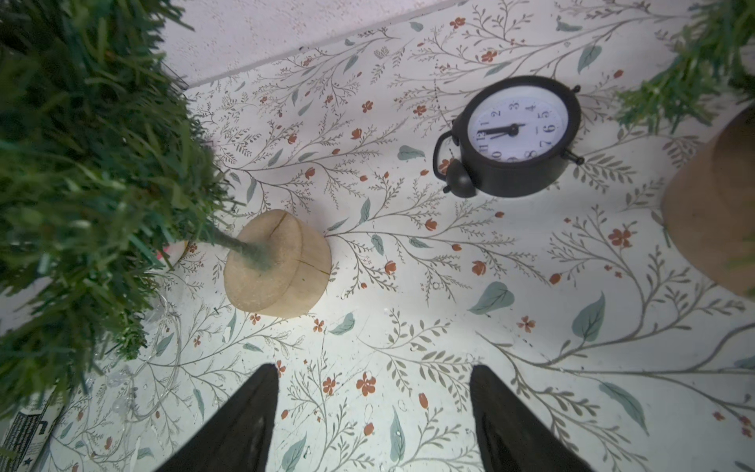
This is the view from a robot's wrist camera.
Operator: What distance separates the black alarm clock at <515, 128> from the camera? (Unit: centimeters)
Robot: 21 centimeters
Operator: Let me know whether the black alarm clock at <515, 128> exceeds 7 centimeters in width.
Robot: yes
